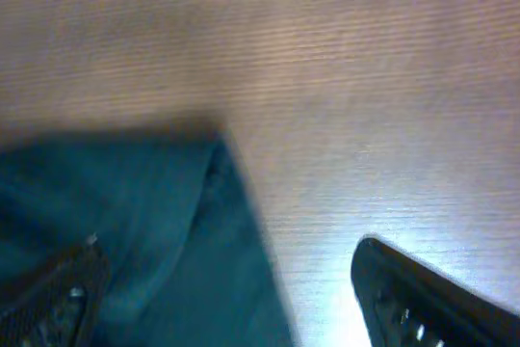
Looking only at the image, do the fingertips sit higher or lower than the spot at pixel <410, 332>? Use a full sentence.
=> In the image, the fingertips appear higher than the spot at pixel <410, 332>.
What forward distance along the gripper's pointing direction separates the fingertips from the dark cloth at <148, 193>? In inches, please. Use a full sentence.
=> The gripper's remaining advance to be level with the dark cloth at <148, 193> is 3 in.
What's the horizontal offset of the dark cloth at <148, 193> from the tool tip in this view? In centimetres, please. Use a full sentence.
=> Centering the tool tip on the dark cloth at <148, 193> calls for a sideways translation of 4 cm to the left.
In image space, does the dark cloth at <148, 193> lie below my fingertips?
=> No.
